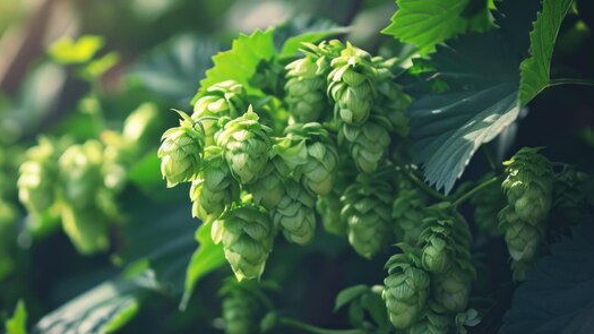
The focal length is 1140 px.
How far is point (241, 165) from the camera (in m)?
0.49
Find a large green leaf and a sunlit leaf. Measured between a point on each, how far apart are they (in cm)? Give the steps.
Large green leaf: at (463, 104), depth ≈ 54.6 cm
Sunlit leaf: at (240, 60), depth ≈ 58.3 cm
Gap in the image plane ≈ 11.0 cm
Depth gap = 58.3 - 54.6 = 3.7 cm
Straight-line distance = sqrt(gap in the image plane^2 + depth gap^2) = sqrt(11.0^2 + 3.7^2) = 11.6 cm
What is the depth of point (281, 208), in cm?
51.3
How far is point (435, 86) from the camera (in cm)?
55.4
